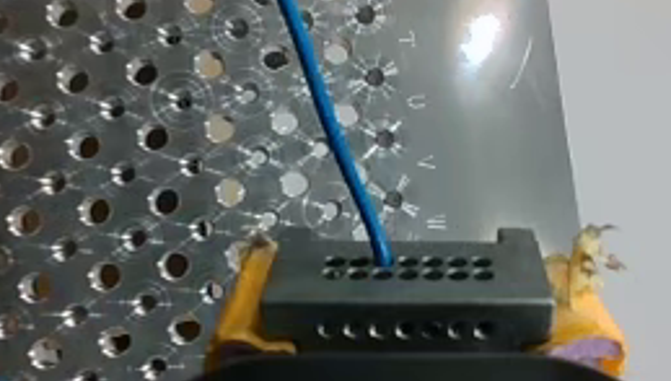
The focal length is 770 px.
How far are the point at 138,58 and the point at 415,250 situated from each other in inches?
5.94

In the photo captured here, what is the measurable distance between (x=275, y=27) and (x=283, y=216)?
60 mm

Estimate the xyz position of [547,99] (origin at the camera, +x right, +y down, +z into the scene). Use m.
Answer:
(0.071, -0.030, 0.256)

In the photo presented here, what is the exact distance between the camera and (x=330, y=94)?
0.25 m

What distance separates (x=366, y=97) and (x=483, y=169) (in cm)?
4.5

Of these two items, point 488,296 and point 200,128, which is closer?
point 488,296

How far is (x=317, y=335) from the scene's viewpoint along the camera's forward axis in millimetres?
117

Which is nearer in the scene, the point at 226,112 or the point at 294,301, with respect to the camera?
the point at 294,301

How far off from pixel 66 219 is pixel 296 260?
0.14 meters

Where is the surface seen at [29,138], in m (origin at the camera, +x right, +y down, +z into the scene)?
(-0.091, -0.015, 0.243)

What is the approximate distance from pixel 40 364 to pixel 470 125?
0.15 meters

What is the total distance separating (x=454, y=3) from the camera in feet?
0.84

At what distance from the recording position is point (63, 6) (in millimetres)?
246

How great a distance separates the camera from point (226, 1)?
0.820ft

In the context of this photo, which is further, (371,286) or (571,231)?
(571,231)

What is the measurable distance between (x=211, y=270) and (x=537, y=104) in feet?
0.39

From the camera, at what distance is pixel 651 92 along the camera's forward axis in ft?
0.86

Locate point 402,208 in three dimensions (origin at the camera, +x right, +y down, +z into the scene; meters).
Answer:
(0.022, 0.006, 0.250)

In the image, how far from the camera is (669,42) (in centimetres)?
26.4

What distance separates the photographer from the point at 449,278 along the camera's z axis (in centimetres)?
11.7

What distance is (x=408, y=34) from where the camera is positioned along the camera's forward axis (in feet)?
0.83
